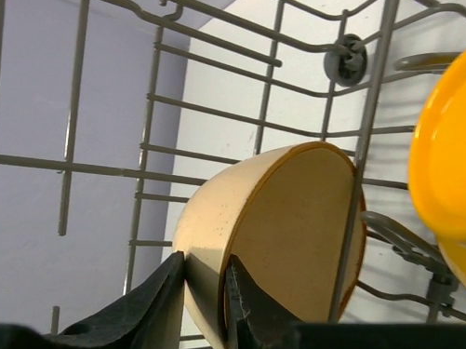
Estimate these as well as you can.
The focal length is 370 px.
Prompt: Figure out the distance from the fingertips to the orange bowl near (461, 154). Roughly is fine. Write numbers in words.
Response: nine centimetres

